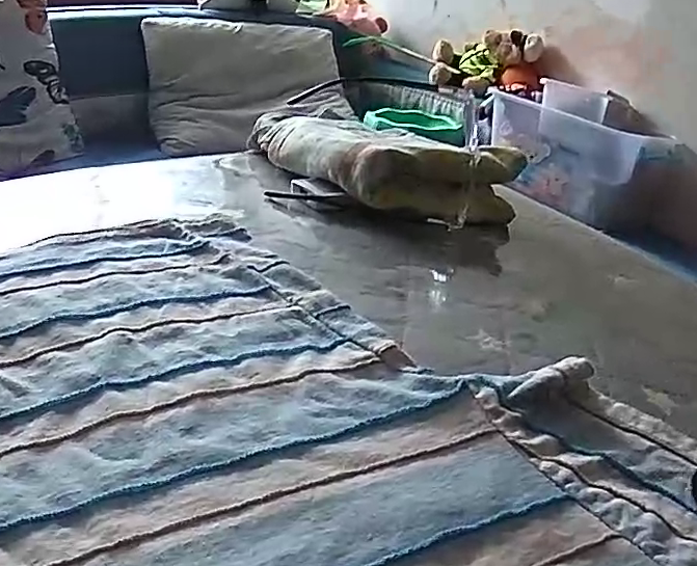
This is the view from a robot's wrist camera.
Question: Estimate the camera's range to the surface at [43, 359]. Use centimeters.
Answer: Roughly 31.7 centimeters.

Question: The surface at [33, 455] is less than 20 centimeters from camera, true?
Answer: Nope.

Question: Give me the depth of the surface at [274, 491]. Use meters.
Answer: Roughly 0.252 meters.

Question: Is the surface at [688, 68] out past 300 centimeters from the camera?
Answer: Nope.

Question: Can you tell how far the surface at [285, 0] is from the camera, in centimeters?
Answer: Roughly 233.9 centimeters.

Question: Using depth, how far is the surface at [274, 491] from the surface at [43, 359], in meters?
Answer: Roughly 0.132 meters.

